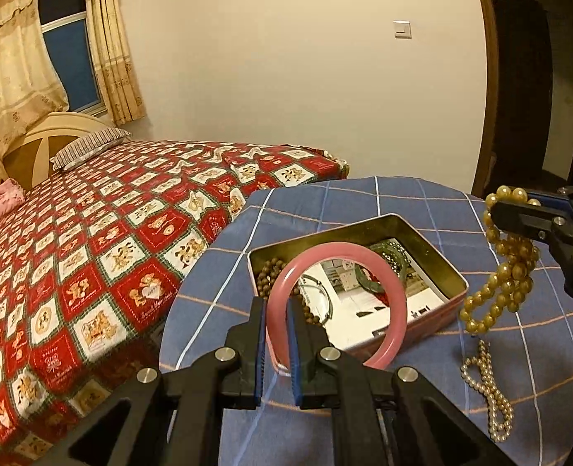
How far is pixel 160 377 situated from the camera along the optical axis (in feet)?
0.192

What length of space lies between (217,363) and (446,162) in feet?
4.813

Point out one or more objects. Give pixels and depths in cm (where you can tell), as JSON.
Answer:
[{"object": "pink bangle", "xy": [340, 305]}, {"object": "tin box", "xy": [453, 284], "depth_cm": 22.5}, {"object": "small pearl string", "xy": [487, 388]}, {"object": "table", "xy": [354, 197], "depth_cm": 42.6}]

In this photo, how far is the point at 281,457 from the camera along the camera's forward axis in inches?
5.35

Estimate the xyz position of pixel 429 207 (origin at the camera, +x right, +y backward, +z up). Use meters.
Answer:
(0.249, -0.391, 0.045)

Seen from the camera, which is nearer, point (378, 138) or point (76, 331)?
point (76, 331)

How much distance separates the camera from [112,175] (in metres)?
0.827

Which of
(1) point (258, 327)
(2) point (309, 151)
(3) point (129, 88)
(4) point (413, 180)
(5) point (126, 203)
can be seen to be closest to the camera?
(1) point (258, 327)

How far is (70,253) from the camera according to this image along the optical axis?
1.262ft

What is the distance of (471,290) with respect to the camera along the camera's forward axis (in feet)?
0.806

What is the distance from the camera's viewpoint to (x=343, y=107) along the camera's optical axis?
1336 millimetres

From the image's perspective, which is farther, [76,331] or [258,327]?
[76,331]

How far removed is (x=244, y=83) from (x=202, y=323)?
1.807 metres

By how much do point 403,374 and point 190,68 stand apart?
2406 millimetres

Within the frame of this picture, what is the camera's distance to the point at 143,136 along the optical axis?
1.932 meters

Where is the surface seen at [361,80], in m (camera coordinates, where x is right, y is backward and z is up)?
(0.420, -1.174, 0.831)

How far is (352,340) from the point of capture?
0.226m

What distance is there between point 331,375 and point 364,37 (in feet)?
4.862
